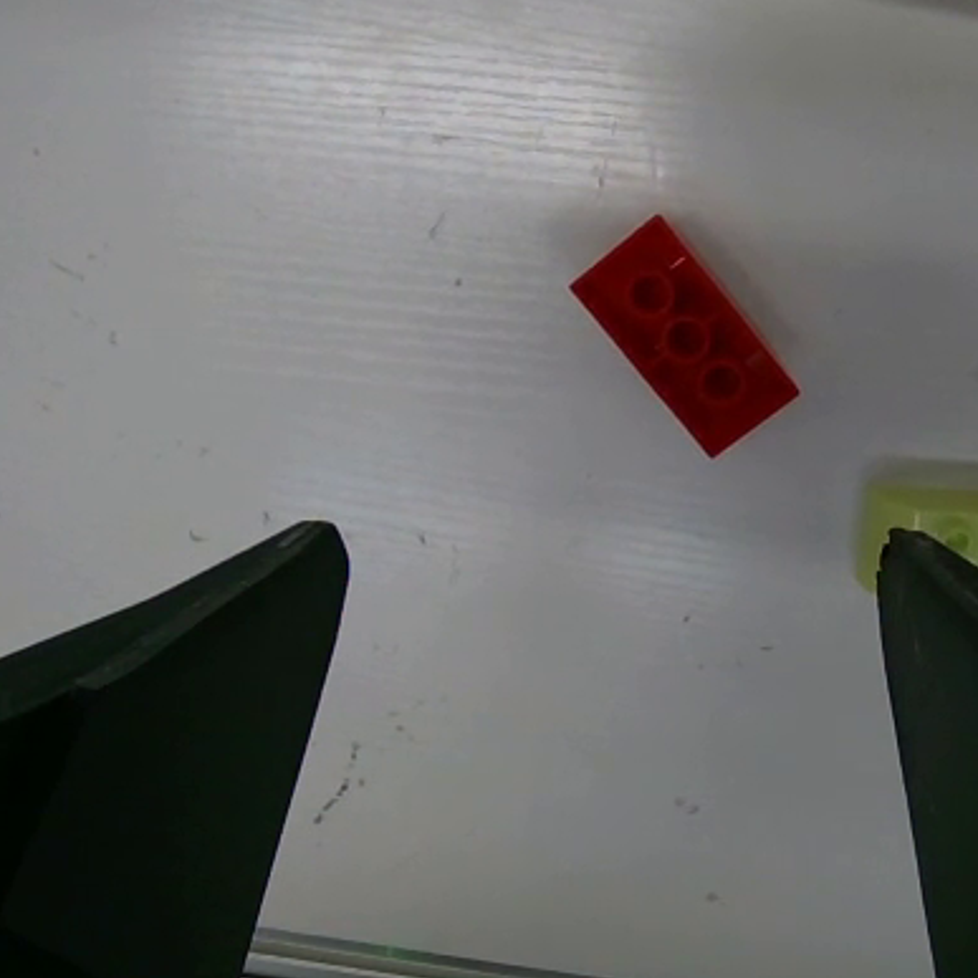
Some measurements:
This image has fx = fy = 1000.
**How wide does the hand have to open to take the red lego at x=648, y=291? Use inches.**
1.2in.

